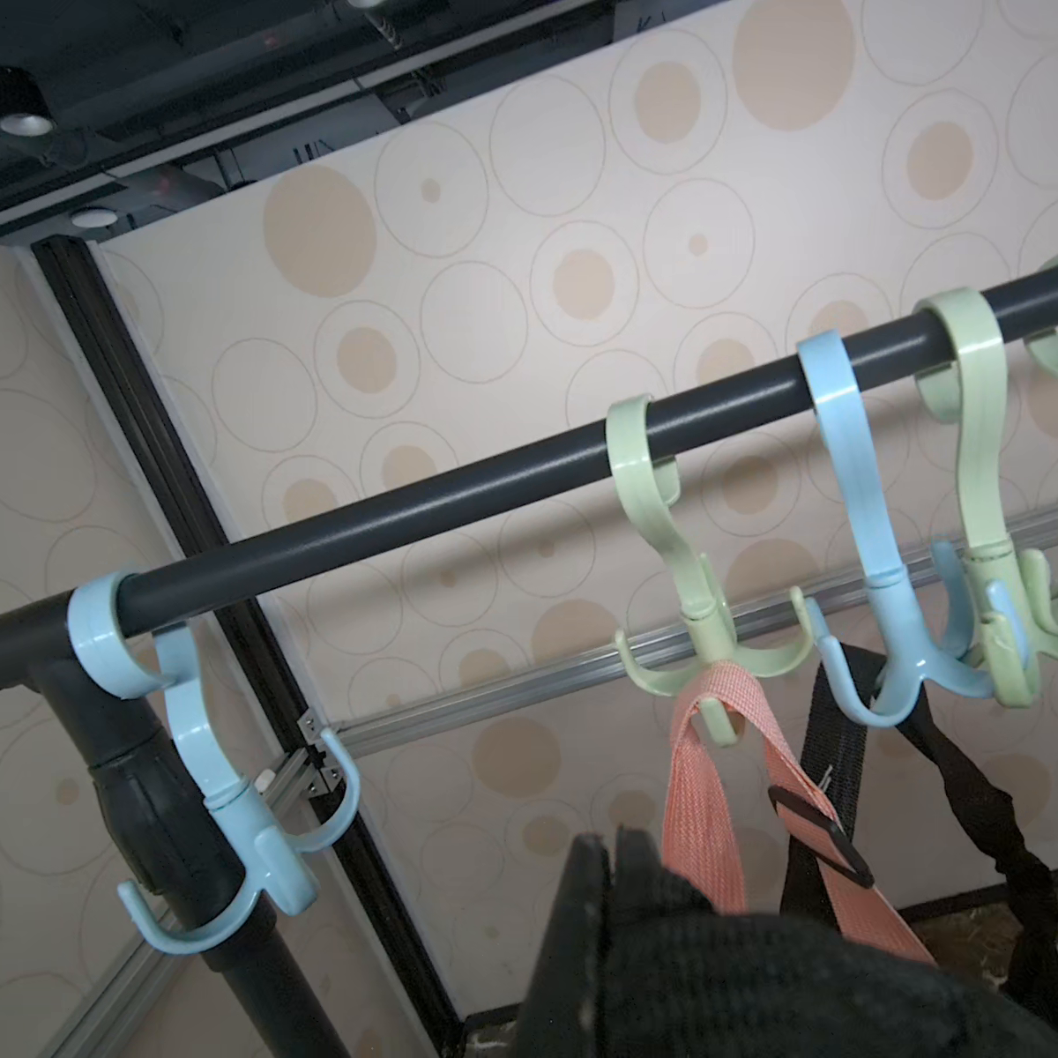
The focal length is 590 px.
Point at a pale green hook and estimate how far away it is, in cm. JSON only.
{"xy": [647, 482], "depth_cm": 18.6}
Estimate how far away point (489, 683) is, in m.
0.670
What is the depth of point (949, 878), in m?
0.753
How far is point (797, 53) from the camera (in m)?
0.511
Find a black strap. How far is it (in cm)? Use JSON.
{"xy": [982, 806], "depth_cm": 30.7}
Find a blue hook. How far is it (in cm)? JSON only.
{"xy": [924, 659], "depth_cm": 21.3}
